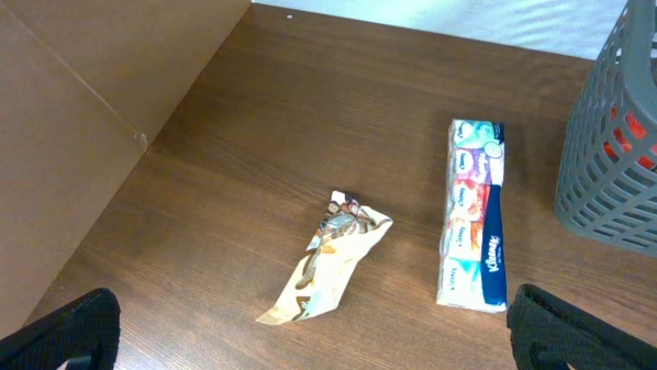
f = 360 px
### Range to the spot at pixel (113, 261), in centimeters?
Approximately 57.4 cm.

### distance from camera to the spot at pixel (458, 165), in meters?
Approximately 0.495 m.

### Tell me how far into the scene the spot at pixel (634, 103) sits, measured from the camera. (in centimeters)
Approximately 25.5 cm.

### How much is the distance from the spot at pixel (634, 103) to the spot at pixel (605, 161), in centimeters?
Approximately 10.2 cm.

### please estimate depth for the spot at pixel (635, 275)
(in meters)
Approximately 0.452 m.

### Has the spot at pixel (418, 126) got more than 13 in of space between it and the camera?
Yes.

